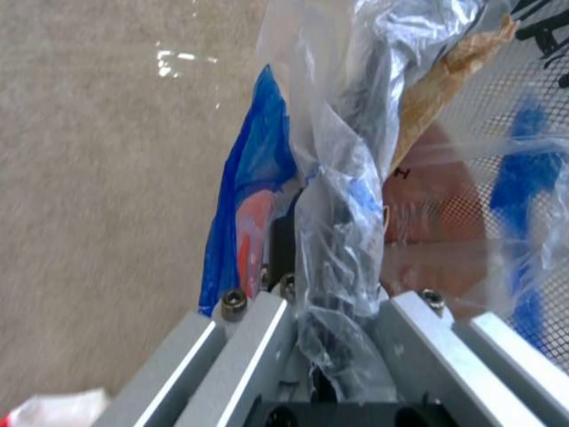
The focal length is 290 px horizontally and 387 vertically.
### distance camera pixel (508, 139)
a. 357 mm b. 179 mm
b.

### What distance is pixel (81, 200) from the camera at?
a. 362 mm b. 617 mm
a.

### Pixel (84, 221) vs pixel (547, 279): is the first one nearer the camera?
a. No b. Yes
a.

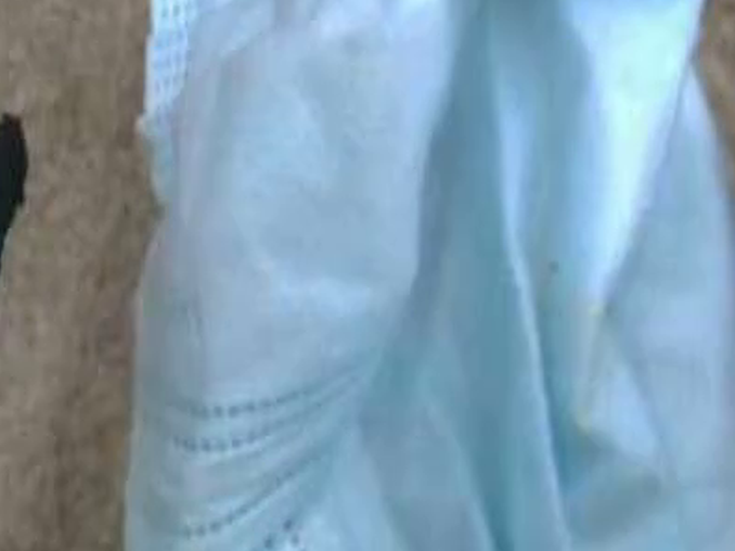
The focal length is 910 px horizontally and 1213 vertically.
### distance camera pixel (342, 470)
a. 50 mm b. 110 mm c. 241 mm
b.

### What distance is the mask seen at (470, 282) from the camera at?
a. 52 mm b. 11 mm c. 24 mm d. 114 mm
d.

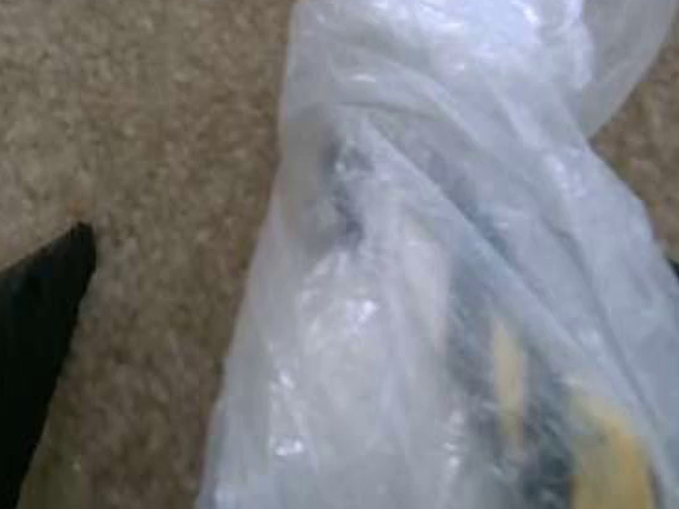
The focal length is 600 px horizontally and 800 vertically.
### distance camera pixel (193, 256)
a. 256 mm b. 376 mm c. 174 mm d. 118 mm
d.

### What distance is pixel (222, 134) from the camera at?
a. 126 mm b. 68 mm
a.

